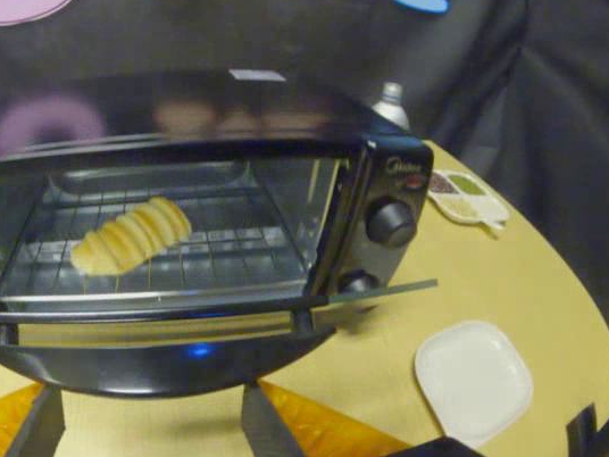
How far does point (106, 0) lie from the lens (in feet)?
1.480

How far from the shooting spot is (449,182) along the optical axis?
613 mm

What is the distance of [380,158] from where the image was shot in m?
0.217

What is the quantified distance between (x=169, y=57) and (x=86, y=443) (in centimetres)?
65.1

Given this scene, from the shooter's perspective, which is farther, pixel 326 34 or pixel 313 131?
pixel 326 34

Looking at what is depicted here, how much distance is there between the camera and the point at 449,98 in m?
0.801

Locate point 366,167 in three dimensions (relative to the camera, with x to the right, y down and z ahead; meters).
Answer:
(0.039, -0.040, 0.218)

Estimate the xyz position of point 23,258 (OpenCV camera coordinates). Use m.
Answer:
(-0.220, 0.027, 0.233)

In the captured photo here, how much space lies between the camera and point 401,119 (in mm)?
491

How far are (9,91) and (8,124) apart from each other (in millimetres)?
481

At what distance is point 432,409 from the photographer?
0.901 ft

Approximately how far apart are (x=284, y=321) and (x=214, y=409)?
10.1cm

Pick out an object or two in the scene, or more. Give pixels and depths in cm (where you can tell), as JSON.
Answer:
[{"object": "black toaster oven", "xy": [164, 221], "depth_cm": 25.4}, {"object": "white square plate", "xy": [473, 380]}, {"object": "wire rack", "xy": [209, 260]}, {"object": "small divided dish", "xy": [468, 198], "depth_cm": 57.8}]

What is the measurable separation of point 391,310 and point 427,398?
0.366ft

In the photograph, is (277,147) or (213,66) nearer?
(277,147)

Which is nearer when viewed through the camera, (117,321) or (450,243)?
(117,321)

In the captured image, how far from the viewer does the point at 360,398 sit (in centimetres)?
27.2

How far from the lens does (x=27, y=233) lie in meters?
0.249
